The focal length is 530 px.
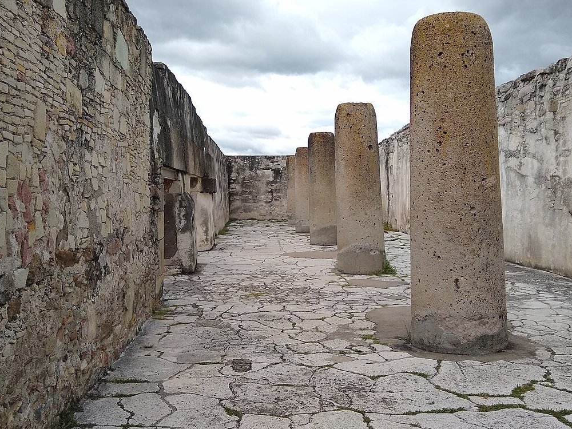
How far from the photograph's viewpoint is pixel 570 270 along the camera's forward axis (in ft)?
21.6

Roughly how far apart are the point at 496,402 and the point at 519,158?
572 centimetres

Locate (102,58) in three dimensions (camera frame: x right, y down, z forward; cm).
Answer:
(-118, -100, 338)

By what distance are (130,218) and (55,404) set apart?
5.75 ft

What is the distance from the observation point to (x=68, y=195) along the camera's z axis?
2817 millimetres

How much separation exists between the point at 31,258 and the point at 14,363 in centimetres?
46

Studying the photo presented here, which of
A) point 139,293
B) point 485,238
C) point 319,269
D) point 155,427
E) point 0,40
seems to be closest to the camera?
point 0,40

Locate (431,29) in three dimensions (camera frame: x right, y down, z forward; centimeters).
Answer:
(99, -127, 361)

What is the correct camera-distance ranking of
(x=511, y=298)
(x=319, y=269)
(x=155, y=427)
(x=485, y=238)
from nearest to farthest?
(x=155, y=427) < (x=485, y=238) < (x=511, y=298) < (x=319, y=269)

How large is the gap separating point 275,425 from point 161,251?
304cm

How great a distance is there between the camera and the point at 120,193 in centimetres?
383

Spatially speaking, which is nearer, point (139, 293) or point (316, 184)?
point (139, 293)

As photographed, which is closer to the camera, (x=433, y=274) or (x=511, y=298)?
(x=433, y=274)

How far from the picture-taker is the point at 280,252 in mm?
9843

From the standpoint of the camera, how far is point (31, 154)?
2373mm

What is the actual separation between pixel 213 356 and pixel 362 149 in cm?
434

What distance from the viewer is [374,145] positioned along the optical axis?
7309mm

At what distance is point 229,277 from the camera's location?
6.97 meters

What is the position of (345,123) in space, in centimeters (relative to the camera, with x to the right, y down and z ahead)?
(83, -126, 731)

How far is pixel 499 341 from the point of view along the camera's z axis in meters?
3.68

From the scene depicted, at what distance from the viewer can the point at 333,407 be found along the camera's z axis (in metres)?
2.78

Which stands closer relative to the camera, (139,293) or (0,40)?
(0,40)

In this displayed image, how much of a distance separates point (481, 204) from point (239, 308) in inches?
102
